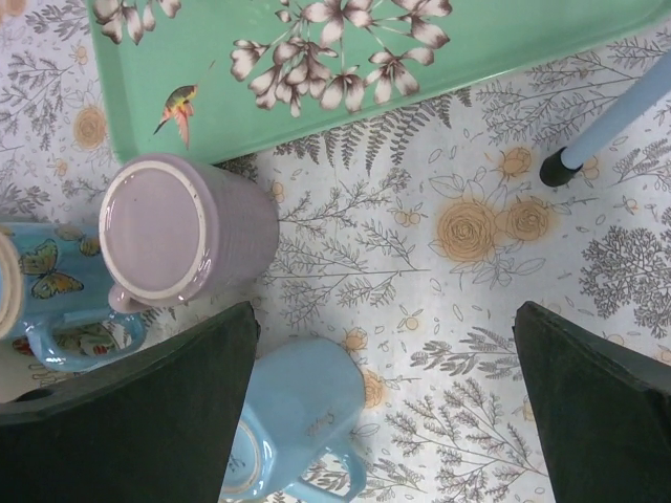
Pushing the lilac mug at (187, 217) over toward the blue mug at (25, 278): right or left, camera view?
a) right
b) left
b
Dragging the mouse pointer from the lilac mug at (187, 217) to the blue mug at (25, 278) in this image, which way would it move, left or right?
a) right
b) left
b
